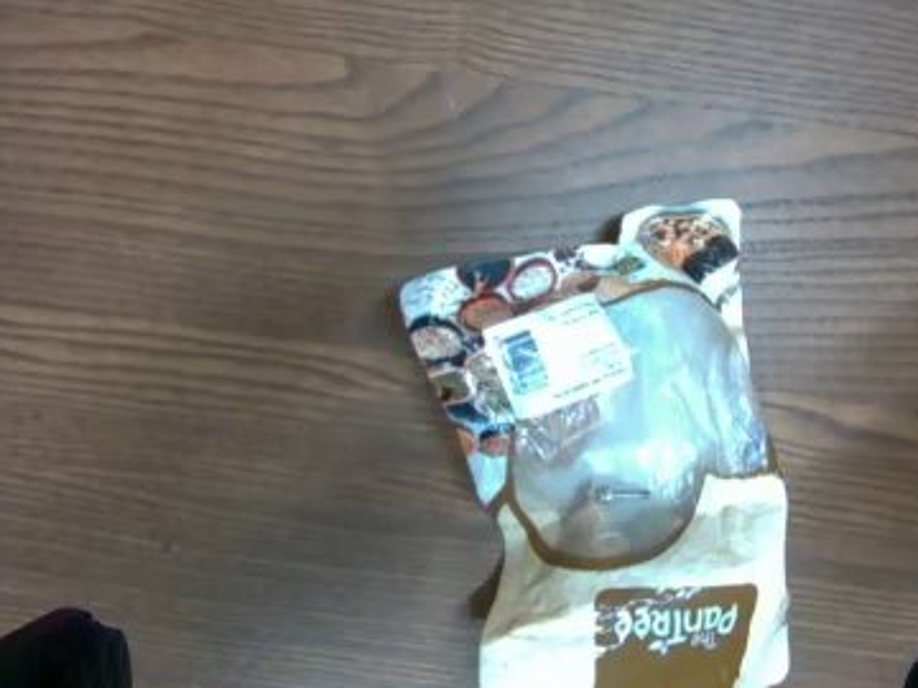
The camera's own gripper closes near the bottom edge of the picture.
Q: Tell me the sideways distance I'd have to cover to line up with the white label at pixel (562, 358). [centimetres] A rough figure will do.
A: That's 2 centimetres right.
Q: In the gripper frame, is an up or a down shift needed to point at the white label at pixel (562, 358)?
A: Move down.
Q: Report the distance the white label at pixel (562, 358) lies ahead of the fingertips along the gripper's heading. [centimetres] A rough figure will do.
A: Close to 22 centimetres.
